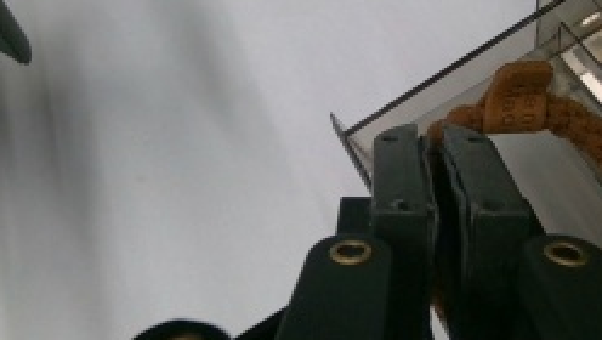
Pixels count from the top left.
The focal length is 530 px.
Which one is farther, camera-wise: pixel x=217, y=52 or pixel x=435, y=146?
pixel x=217, y=52
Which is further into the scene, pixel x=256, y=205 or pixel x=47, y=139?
pixel x=47, y=139
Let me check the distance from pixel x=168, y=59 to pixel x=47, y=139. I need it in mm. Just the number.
66
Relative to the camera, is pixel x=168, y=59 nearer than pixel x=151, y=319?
No.
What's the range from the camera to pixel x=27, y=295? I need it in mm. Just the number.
230
